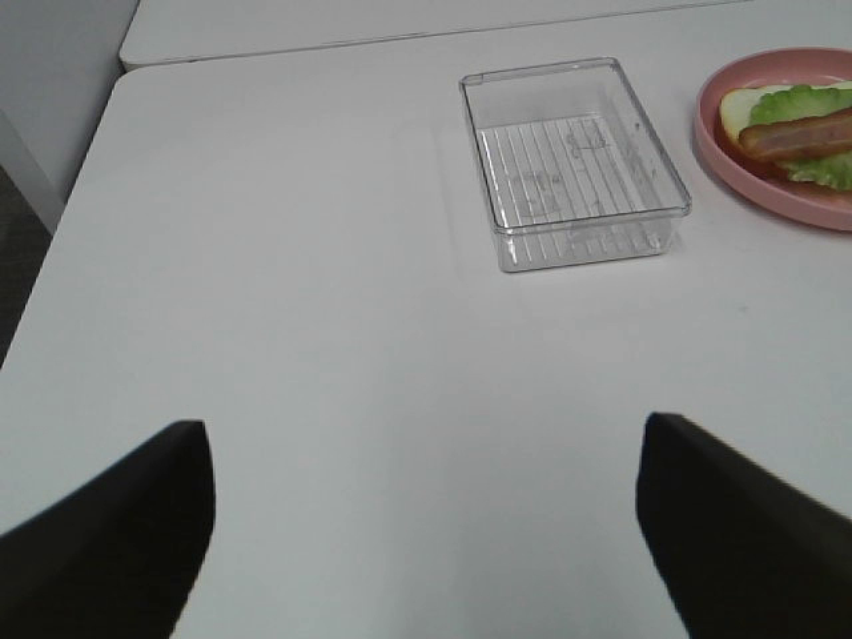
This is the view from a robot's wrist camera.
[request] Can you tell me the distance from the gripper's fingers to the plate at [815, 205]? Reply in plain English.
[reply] Measured at the fingertips, my distance to the plate at [815, 205] is 449 mm.
